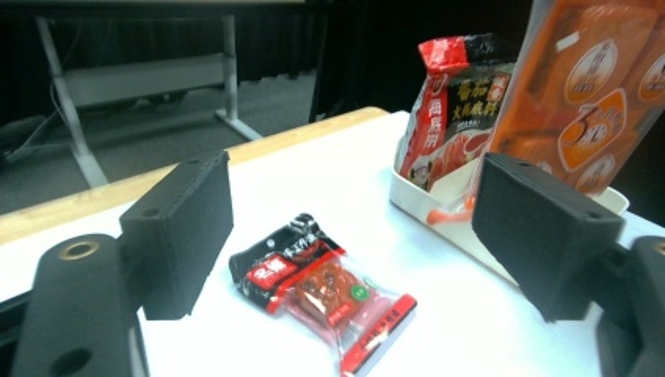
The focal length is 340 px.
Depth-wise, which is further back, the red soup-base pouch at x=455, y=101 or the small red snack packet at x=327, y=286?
red soup-base pouch
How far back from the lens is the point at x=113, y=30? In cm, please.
169.4
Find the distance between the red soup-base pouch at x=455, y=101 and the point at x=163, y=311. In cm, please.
39.0
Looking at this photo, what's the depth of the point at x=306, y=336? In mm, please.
288
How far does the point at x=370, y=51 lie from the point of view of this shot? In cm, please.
155.1
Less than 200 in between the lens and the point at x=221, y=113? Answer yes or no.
Yes
